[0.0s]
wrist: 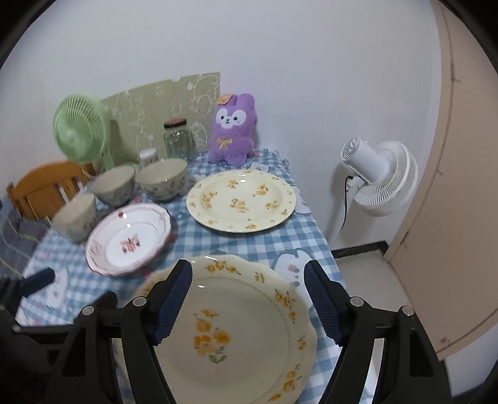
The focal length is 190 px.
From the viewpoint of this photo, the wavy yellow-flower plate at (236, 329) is 0.188 m away.
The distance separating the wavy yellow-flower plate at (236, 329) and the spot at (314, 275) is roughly 0.141 m.
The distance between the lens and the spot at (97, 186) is 0.368 m.
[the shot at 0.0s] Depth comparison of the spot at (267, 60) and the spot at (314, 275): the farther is the spot at (267, 60).
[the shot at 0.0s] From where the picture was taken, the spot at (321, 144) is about 0.647 m away.
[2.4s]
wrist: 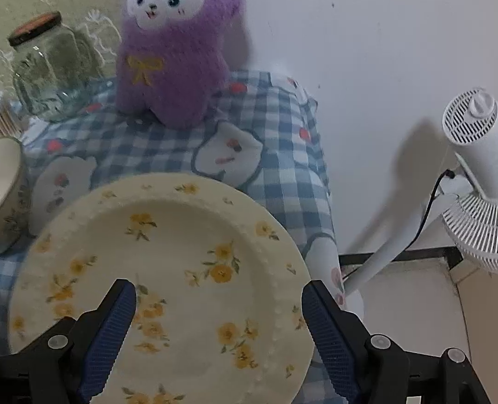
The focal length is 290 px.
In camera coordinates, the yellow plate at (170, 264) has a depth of 0.196 m.
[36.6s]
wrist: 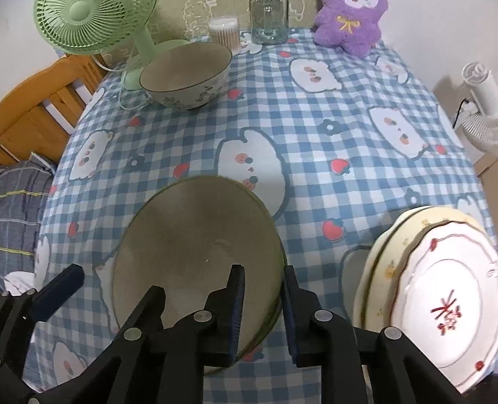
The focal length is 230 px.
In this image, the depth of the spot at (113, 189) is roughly 0.263 m.
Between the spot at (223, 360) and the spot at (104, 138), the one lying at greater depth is the spot at (104, 138).
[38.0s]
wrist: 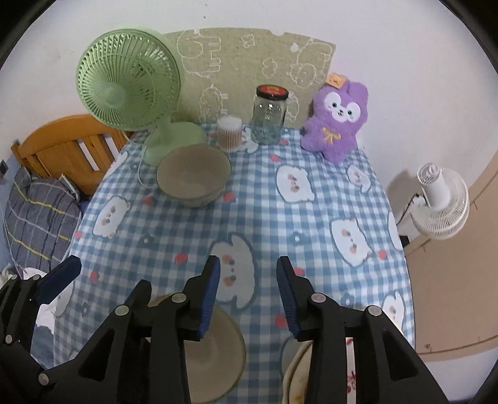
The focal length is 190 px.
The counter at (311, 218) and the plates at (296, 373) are 0.264 m apart.
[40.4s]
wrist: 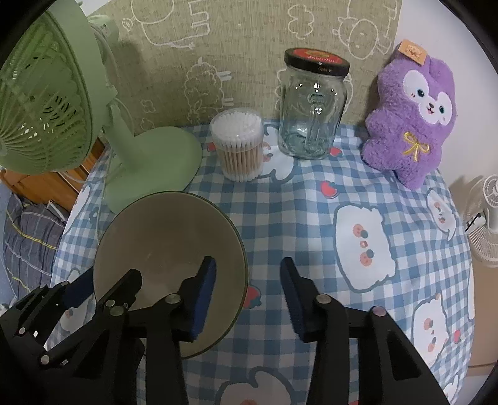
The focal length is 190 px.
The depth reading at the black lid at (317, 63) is 0.129 m.
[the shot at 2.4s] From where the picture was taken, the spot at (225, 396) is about 0.132 m away.
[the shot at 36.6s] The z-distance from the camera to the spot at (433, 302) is 0.148 m.
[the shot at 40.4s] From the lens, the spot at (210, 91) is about 0.250 m away.
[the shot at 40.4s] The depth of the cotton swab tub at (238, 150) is 0.188 m.
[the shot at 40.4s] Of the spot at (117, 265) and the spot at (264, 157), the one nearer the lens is the spot at (117, 265).
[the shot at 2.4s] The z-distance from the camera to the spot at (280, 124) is 0.300 m.
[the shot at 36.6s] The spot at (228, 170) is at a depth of 0.256 m.
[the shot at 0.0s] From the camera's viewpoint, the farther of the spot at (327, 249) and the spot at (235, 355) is the spot at (327, 249).
